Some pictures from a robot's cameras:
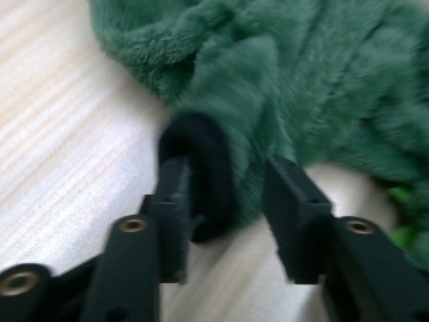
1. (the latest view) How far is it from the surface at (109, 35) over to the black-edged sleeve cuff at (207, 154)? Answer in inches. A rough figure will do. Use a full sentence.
In the real scene, the surface at (109, 35) and the black-edged sleeve cuff at (207, 154) are separated by 3 inches, point to point.
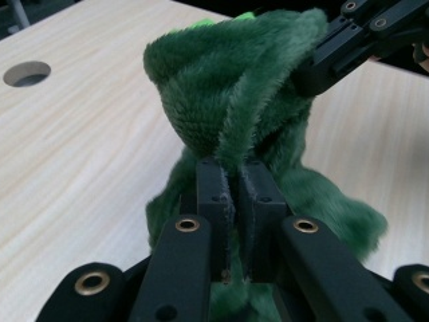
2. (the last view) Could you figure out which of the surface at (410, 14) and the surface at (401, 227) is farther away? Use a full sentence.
Between the surface at (410, 14) and the surface at (401, 227), the object deeper in the scene is the surface at (401, 227).
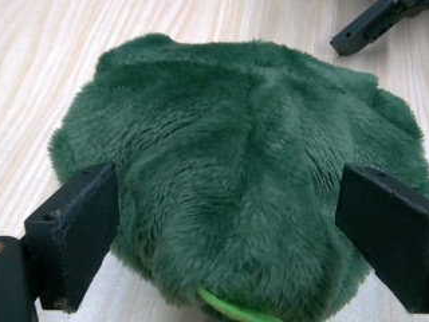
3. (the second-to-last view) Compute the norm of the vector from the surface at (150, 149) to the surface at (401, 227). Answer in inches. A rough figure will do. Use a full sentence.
Measured in 3D, the distance from the surface at (150, 149) to the surface at (401, 227) is 8 inches.
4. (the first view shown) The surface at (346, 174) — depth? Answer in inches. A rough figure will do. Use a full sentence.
Measured from the camera, the surface at (346, 174) is 5 inches away.
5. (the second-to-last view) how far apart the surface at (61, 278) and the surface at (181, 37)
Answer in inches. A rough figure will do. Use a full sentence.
The surface at (181, 37) lies at a distance from the surface at (61, 278) of about 7 inches.
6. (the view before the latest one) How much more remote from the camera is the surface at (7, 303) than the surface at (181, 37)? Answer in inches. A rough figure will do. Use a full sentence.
How much farther the surface at (7, 303) is than the surface at (181, 37) from the camera: 2 inches.
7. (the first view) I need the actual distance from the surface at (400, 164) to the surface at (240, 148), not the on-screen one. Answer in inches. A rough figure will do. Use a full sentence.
In the real scene, the surface at (400, 164) and the surface at (240, 148) are separated by 3 inches, point to point.
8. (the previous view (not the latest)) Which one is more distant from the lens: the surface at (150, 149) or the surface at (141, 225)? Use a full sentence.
Between the surface at (150, 149) and the surface at (141, 225), the one lying at greater depth is the surface at (150, 149).
